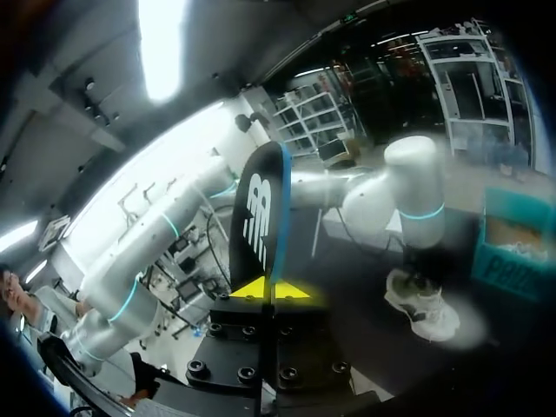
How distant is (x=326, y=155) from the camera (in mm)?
2035

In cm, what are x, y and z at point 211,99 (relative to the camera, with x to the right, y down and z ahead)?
(-163.4, -300.0, 409.0)

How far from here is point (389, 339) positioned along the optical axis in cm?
33.3

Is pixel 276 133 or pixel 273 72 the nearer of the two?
pixel 273 72

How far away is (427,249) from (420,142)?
0.20 metres

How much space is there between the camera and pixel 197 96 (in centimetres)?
389.9

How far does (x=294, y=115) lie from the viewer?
14.191 feet

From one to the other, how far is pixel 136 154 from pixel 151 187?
150.1cm

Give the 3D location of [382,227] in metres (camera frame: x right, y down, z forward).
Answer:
(0.203, 0.030, 0.293)

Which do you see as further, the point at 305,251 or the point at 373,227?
the point at 305,251

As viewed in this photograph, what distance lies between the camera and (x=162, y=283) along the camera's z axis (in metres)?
3.08

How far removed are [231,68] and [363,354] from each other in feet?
18.00

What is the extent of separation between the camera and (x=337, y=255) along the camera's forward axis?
711 mm

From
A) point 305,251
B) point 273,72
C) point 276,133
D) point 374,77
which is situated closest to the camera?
point 305,251

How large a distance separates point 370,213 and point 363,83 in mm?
4578

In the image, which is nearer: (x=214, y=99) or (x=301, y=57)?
(x=301, y=57)

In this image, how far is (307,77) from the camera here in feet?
12.36

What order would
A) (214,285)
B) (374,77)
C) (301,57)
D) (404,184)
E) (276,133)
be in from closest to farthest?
(404,184), (214,285), (374,77), (301,57), (276,133)

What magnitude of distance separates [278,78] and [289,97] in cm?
122.5

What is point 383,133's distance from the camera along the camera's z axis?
354.2cm

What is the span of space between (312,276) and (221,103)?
16.389 feet

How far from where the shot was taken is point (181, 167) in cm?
403.2

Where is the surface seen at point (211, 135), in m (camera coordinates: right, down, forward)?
(-1.572, -1.964, 4.288)
